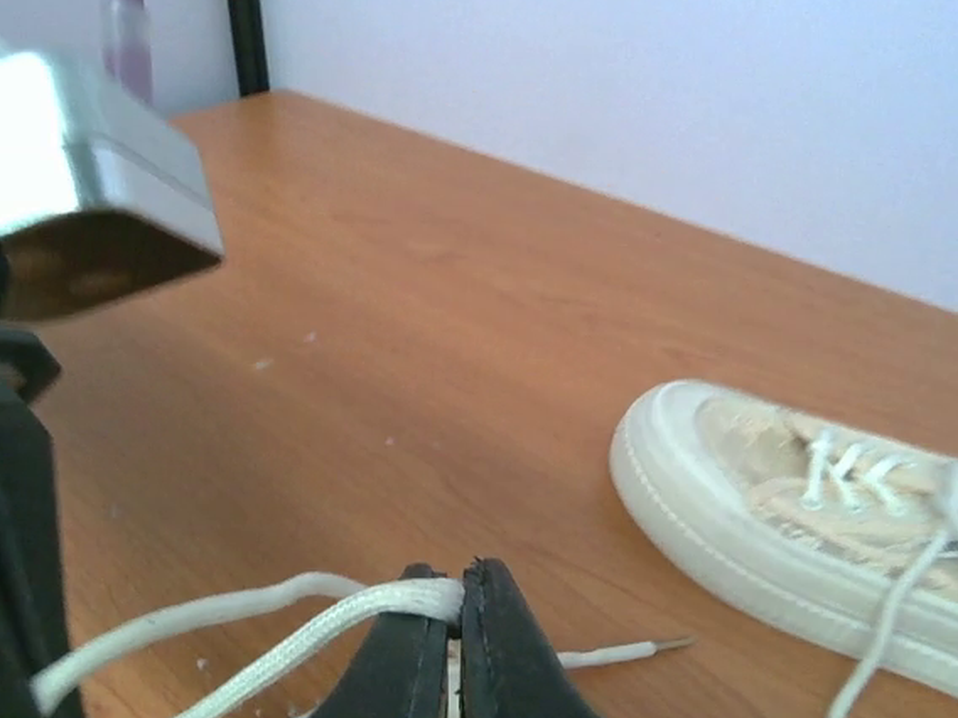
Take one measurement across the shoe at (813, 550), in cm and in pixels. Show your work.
Physical size ≈ 10.8 cm
Edges: (741, 609), (936, 453)
Size in the image = sqrt((936 - 741)^2 + (609 - 453)^2) = 250 px
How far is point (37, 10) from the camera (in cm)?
63.6
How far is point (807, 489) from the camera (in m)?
0.27
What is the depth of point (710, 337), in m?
0.44
